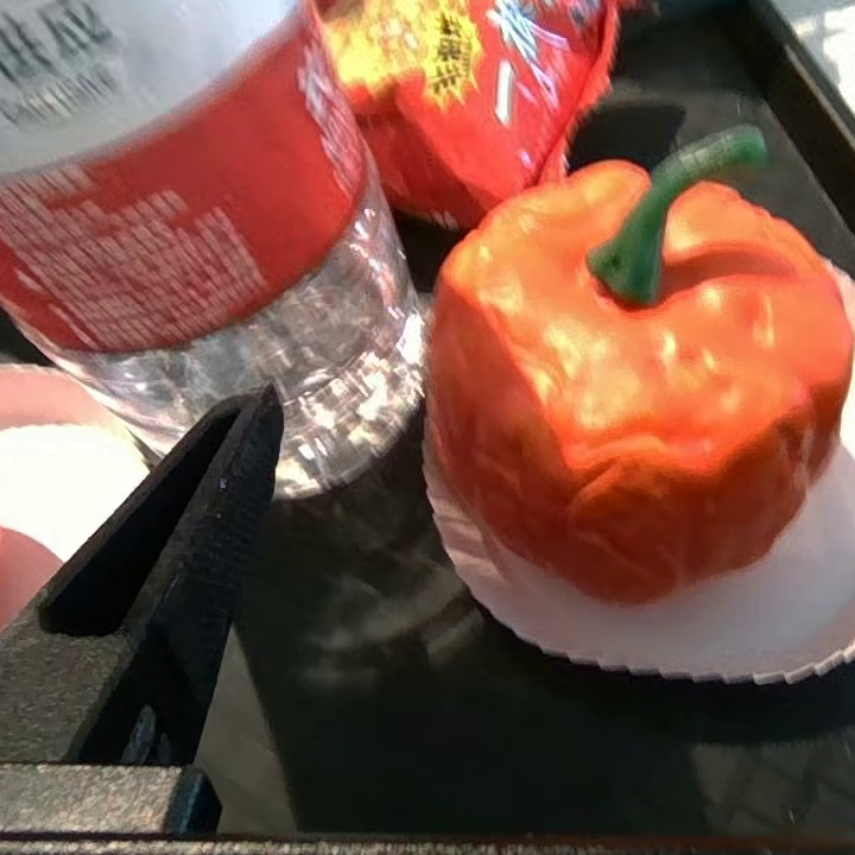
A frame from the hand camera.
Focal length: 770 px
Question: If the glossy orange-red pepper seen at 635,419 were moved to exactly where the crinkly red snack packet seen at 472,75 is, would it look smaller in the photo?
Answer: yes

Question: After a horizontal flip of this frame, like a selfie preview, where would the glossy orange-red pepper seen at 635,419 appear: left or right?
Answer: left

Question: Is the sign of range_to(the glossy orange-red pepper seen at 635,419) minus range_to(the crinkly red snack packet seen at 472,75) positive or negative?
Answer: negative

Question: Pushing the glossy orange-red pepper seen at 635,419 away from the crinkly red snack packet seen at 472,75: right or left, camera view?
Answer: right

